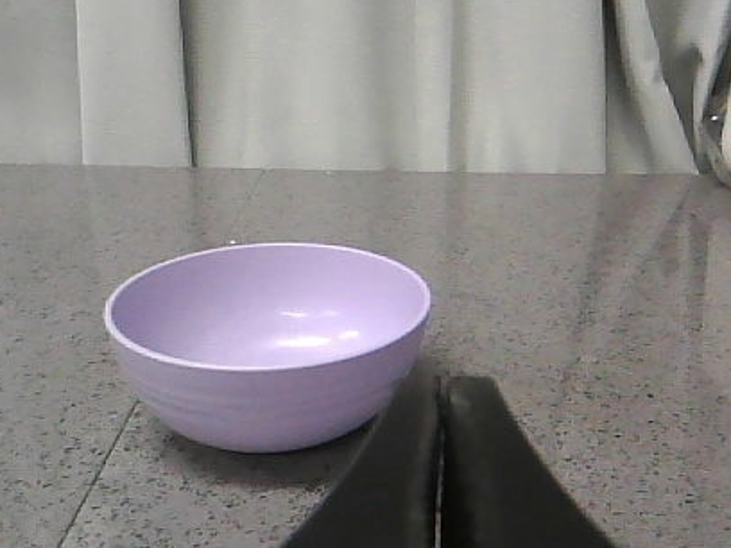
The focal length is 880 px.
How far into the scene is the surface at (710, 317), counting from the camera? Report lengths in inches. 20.2 in
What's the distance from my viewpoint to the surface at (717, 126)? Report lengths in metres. 0.783 m
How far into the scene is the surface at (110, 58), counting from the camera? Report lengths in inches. 31.2 in
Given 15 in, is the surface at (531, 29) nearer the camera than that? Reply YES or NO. NO
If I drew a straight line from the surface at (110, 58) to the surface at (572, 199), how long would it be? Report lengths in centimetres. 41.7 cm
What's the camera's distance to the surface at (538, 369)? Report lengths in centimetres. 45.1 cm
